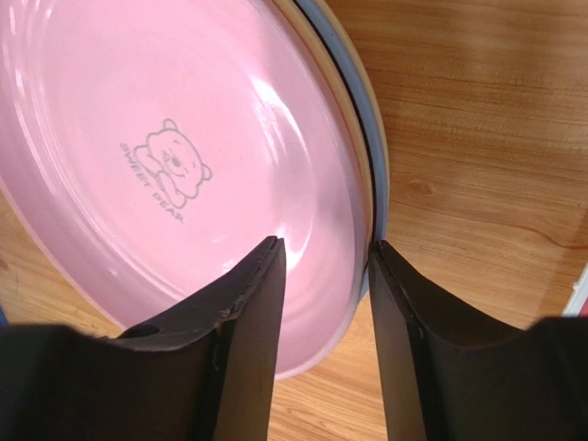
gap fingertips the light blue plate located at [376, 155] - 4cm
